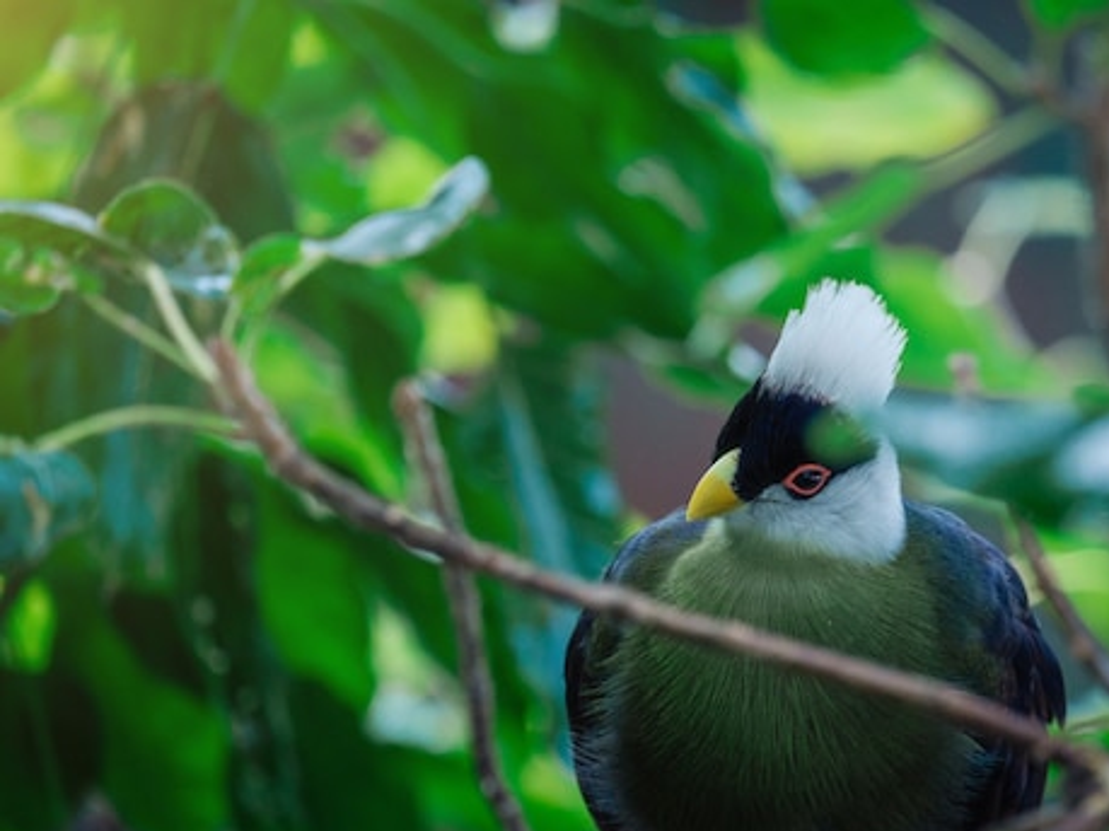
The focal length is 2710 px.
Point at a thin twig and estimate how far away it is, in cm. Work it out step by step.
Pixel: (610, 595)
Edge pixels: (225, 399), (1081, 762)
Size in pixels = sqrt((1081 - 225)^2 + (762 - 399)^2) = 930 px
Actual size ≈ 22.5 cm
Distance = focal length * actual size / size in pixels = 2710 * 22.5 / 930 = 65.6 cm
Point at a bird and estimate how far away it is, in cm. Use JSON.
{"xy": [834, 590], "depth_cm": 92.0}
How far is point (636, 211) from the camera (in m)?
1.096
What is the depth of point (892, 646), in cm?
90.4
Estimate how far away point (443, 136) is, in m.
1.108
